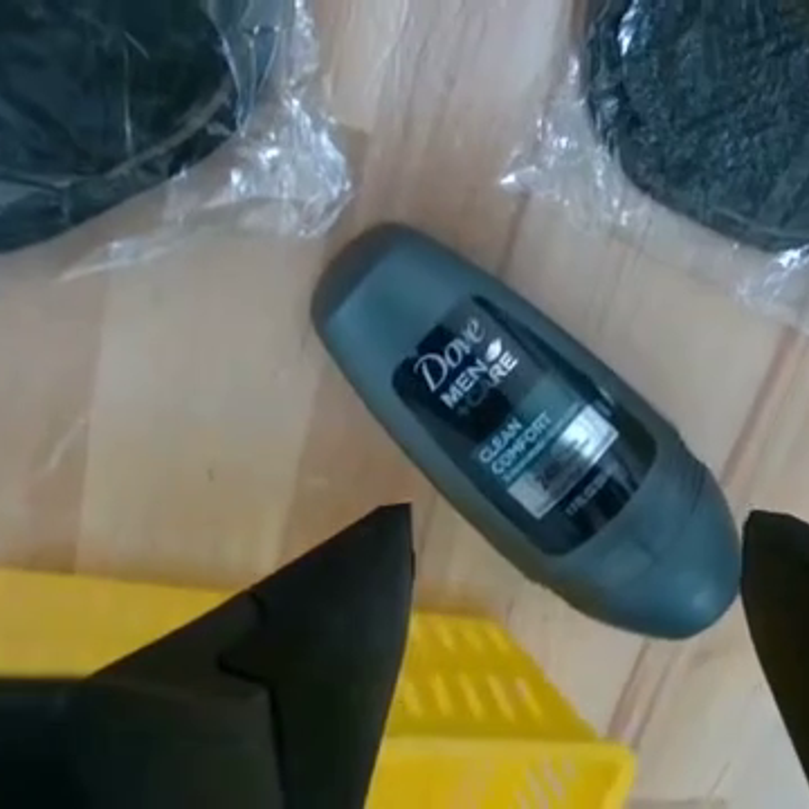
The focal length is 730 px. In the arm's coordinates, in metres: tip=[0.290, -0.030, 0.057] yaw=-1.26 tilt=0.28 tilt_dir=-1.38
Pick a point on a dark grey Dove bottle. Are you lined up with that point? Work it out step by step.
Dark grey Dove bottle: pixel (531, 459)
Going straight down, the gripper lands at: (509, 431)
Offset right in the image ≈ 0.004 m
Offset up in the image ≈ -0.006 m
Image right, in the arm's axes = (cos(yaw), sin(yaw)) = (cos(-1.26), sin(-1.26)) = (0.306, -0.952)
Image up, in the arm's axes = (-sin(yaw), cos(yaw)) = (0.952, 0.306)
Move = offset right × image right + offset up × image up = 0.004 × (0.306, -0.952) + (-0.006) × (0.952, 0.306) = (-0.004, -0.006) m
New position = tip + move = (0.290, -0.030) + (-0.004, -0.006) = (0.286, -0.036) m
Distance to move = √((-0.004)² + (-0.006)²) = 0.007 m
Lined up (within 0.02 m)? 0.007 < 0.02, so yes
